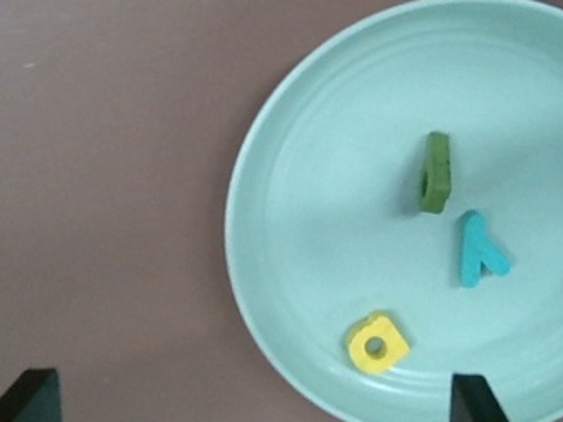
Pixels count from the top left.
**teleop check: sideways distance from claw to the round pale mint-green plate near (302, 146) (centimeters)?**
1.1 centimeters to the right

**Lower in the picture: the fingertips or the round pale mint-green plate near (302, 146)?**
the fingertips

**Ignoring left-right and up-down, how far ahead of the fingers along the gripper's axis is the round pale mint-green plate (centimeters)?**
12.9 centimeters

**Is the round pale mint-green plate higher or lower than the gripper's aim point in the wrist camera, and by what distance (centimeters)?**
4.5 centimeters up

